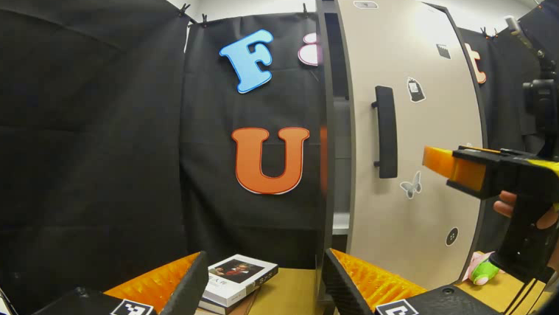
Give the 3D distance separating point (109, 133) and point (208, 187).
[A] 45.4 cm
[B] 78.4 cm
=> A
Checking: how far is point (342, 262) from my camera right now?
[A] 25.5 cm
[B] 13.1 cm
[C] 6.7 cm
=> B
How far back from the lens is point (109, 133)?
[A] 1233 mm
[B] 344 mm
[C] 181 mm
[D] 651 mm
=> D
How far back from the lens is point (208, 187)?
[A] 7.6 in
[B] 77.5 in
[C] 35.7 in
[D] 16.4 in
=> C
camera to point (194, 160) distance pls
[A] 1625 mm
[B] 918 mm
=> B
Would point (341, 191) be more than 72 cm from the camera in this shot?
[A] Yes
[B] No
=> B
